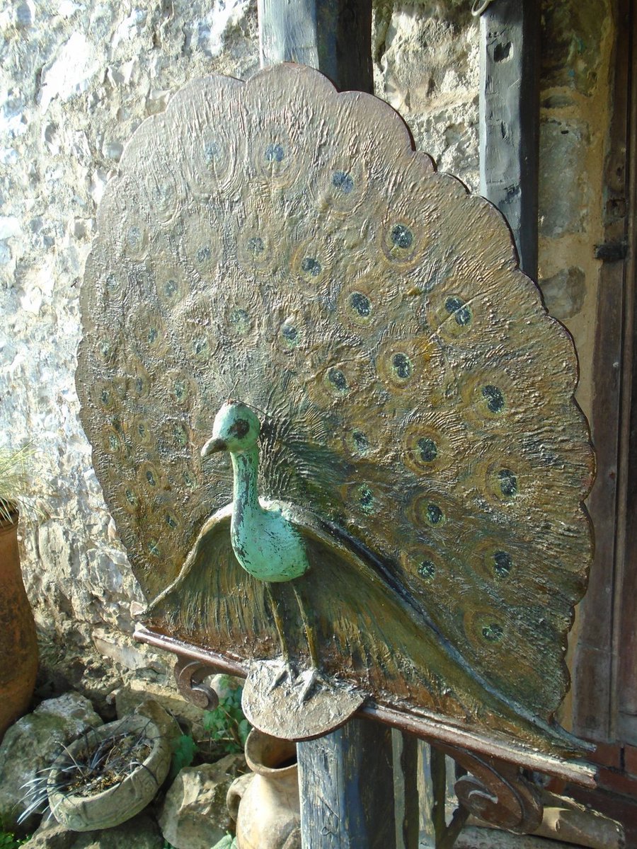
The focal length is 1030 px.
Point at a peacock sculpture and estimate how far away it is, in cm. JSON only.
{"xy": [332, 412], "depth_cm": 167.0}
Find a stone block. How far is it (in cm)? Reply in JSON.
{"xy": [563, 177], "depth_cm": 223.2}
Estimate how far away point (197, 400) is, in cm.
183.0
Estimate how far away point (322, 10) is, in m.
1.714
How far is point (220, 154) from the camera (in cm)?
168.4
